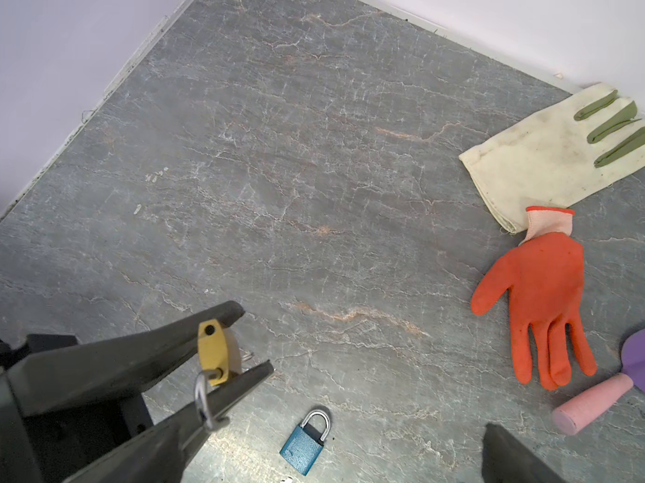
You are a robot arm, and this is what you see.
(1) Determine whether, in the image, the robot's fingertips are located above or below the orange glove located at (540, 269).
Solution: In the image, the robot's fingertips are below the orange glove located at (540, 269).
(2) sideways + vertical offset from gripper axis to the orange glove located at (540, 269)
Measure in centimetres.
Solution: The gripper should go 25.4 centimetres right and 8.4 centimetres down.
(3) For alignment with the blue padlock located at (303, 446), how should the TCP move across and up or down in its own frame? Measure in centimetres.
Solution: The alignment correction needed for the blue padlock located at (303, 446) in the gripper's frame is 2.8 centimetres left and 23.8 centimetres down.
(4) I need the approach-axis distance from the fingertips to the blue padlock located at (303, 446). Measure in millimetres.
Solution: The blue padlock located at (303, 446): 164 millimetres.
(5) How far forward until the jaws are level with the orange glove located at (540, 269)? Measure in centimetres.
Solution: Approx. 26.7 centimetres.
